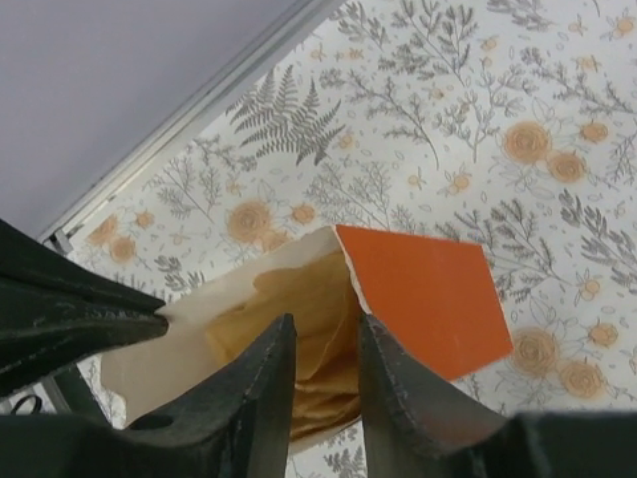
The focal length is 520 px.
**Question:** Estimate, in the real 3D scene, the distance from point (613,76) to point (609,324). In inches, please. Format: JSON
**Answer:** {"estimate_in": 8.6}

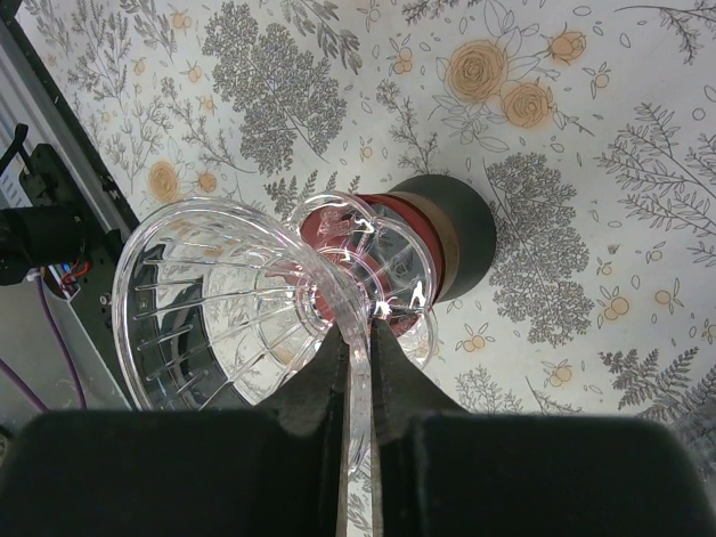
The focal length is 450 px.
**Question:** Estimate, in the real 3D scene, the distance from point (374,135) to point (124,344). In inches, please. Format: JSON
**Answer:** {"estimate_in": 9.1}

